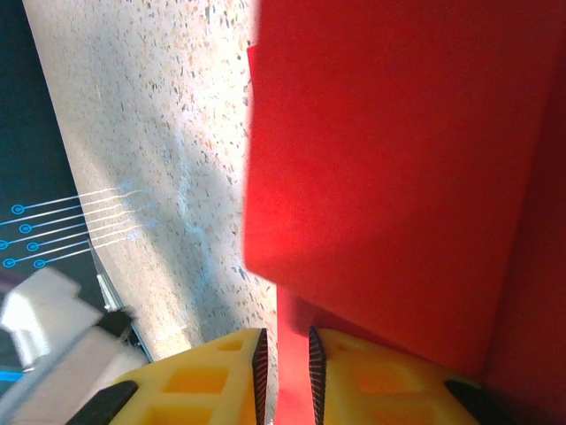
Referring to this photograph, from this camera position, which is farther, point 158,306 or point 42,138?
point 42,138

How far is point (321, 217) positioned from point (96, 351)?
85 mm

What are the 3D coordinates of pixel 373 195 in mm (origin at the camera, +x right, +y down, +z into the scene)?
(17, -4, 65)

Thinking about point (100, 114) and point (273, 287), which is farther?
point (100, 114)

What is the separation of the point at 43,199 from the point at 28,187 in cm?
3.0

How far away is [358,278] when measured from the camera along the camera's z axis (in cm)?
7.2

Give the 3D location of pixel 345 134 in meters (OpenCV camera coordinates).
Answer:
(0.012, -0.016, 0.069)

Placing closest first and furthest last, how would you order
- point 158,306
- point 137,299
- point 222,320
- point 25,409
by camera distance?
point 25,409 < point 222,320 < point 158,306 < point 137,299

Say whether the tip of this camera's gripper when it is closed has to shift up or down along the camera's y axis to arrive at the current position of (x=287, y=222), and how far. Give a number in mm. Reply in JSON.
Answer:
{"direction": "up", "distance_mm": 33}

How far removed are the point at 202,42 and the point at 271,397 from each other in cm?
13.6

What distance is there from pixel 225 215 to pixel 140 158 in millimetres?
103

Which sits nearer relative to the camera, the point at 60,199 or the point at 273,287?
the point at 273,287

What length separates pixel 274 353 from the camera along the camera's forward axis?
128mm

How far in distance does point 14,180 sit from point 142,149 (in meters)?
0.50

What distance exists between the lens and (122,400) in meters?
0.06

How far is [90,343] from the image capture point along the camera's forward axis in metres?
0.11

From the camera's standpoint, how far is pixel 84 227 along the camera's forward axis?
642 mm

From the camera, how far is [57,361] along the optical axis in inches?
3.95

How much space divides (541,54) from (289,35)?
0.05 meters

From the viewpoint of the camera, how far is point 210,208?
0.14 m

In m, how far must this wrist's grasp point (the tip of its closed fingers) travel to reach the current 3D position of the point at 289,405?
0.03

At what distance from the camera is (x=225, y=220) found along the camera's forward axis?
0.428 ft

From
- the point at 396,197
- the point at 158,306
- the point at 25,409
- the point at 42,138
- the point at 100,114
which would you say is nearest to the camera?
the point at 396,197

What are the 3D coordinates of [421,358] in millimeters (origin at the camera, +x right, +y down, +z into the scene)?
(28, 29, 70)

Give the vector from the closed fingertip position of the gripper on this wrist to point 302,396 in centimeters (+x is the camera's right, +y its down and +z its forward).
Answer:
(0.4, 1.9, 1.0)

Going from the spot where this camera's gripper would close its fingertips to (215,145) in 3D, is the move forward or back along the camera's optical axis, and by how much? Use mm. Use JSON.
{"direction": "forward", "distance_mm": 27}

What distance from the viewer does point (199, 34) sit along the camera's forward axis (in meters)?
0.11
